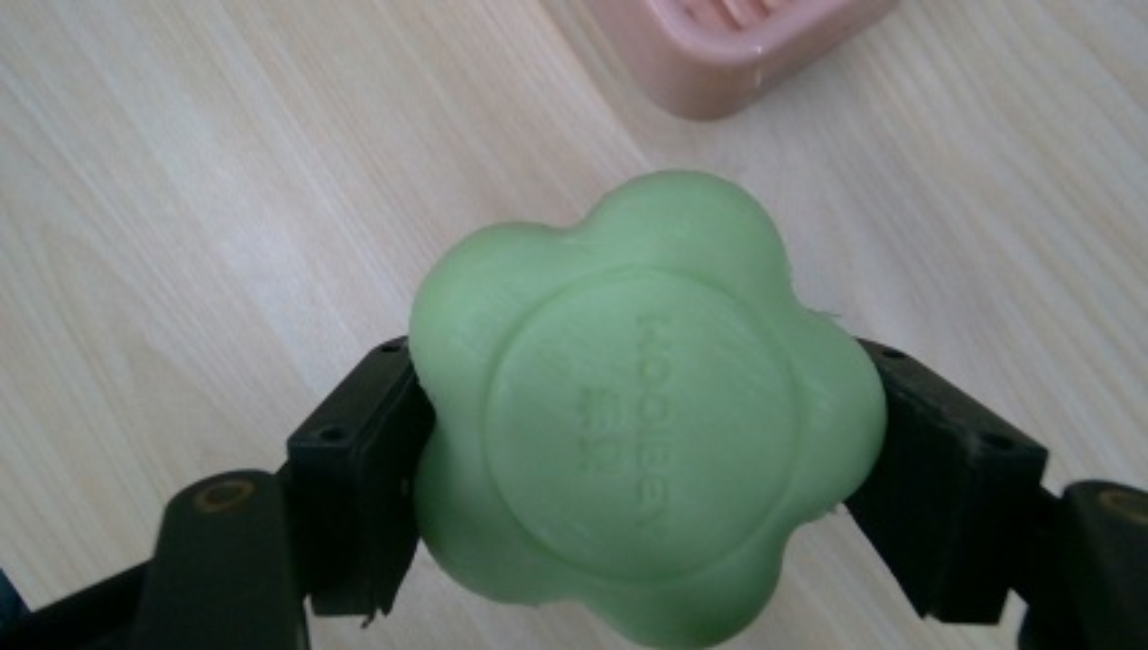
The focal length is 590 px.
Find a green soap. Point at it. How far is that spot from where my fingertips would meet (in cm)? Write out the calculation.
Where the fingertips would meet: at (619, 359), depth ≈ 11.2 cm
Green soap: at (659, 404), depth ≈ 6.8 cm
Ahead = object depth − fingertip depth = 6.8 − 11.2 = -4.4 cm
Right of the fingertips ≈ 0.1 cm
Down from the fingertips ≈ 0.3 cm
Straight-line distance = √(ahead² + right² + down²) = √((-4.4)² + 0.1² + 0.3²) = 4.4 cm
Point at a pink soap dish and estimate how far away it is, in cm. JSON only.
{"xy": [708, 50], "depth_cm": 13.5}
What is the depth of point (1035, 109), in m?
0.163
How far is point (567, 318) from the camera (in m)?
0.068
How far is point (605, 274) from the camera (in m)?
0.068
